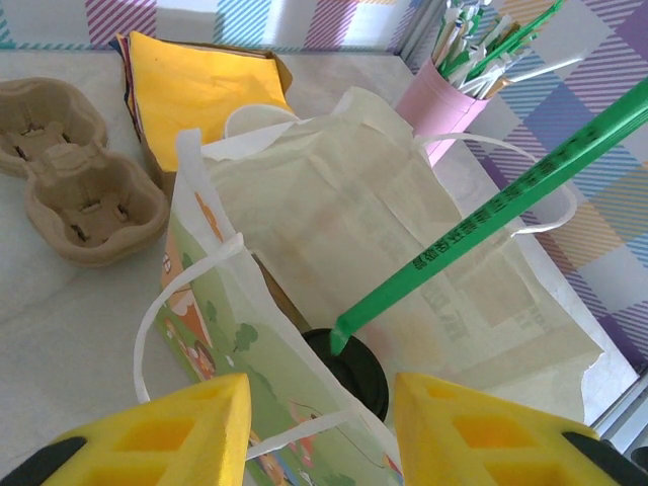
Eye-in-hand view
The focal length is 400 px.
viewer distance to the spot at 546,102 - 66.6 centimetres
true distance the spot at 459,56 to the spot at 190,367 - 45.8 centimetres
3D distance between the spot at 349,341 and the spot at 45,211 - 28.1 centimetres
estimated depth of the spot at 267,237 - 37.4 centimetres
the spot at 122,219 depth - 39.8 centimetres
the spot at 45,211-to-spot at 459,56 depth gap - 14.1 centimetres
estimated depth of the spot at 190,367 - 34.3 centimetres
